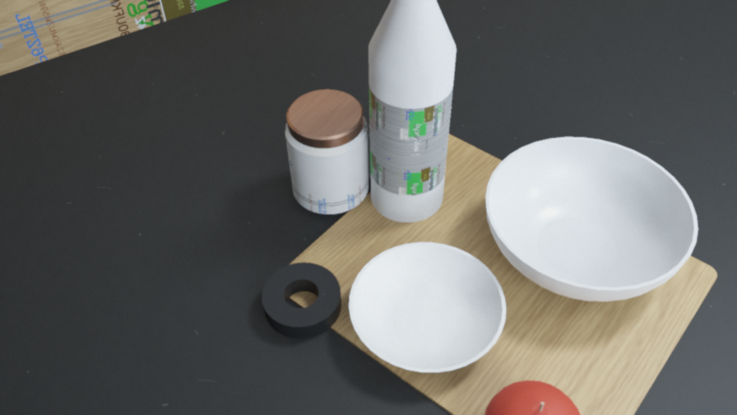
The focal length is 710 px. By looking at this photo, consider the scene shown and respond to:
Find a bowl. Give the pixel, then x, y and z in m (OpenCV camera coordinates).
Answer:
[590, 218], at (0.225, 0.011, 0.723)

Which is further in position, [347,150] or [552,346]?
[347,150]

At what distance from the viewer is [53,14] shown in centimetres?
89.9

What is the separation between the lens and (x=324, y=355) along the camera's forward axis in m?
0.629

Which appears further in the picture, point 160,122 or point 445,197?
point 160,122

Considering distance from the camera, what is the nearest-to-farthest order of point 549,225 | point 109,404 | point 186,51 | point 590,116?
point 109,404
point 549,225
point 590,116
point 186,51

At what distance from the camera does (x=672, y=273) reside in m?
0.604

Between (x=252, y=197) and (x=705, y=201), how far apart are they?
1.567 ft

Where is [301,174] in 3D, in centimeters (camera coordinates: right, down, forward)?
(-6.6, -3.2, 70.1)

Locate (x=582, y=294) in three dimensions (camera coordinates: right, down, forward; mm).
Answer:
(182, 74, 604)

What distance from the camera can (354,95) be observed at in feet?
2.863

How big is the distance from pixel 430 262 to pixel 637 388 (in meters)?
0.208

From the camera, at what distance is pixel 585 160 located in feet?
2.392

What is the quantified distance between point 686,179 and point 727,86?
0.187 metres

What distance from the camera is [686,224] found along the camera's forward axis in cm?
65.7

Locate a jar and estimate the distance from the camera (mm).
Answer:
(327, 151), 670 mm

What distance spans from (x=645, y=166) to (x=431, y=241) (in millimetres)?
223

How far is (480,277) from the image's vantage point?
2.138ft

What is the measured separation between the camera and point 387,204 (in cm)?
71.8
